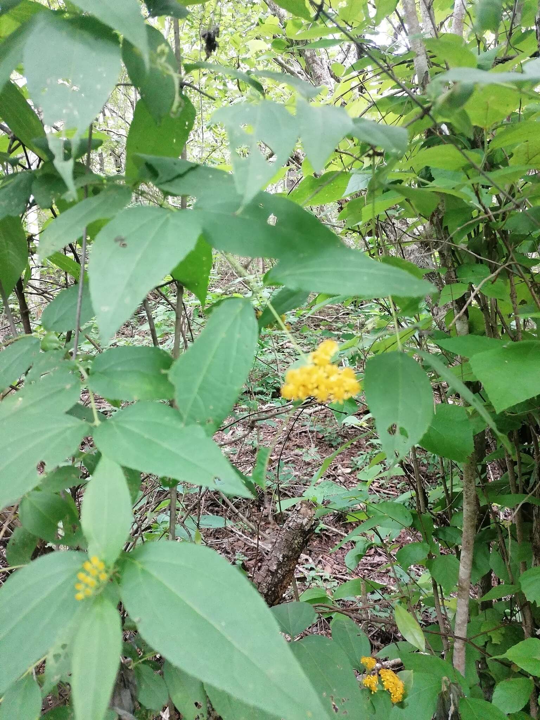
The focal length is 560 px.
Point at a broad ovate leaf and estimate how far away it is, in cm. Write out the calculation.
Position in the image: (167, 448)
Edges: (101, 423), (250, 495)
Span in the image = √((250 − 101)² + (495 − 423)²) = 165 px
Actual span ≈ 8.4 cm
Depth = focal length × actual span ÷ span in the image = 560 × 8.4 ÷ 165 = 28.5 cm
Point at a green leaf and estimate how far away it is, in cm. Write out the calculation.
Position in the image: (70, 77)
Edges: (70, 193), (73, 18)
Span in the image = √((73 − 70)² + (193 − 18)²) = 175 px
Actual span ≈ 9.4 cm
Depth = focal length × actual span ÷ span in the image = 560 × 9.4 ÷ 175 = 30.1 cm
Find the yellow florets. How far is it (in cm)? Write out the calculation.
Position in the image: (320, 378)
Edges: (283, 385), (353, 373)
Span in the image = √((353 − 283)² + (385 − 373)²) = 71 px
Actual span ≈ 4.1 cm
Depth = focal length × actual span ÷ span in the image = 560 × 4.1 ÷ 71 = 32.3 cm
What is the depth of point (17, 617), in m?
0.269
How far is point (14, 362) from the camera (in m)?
0.372
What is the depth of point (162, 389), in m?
0.326
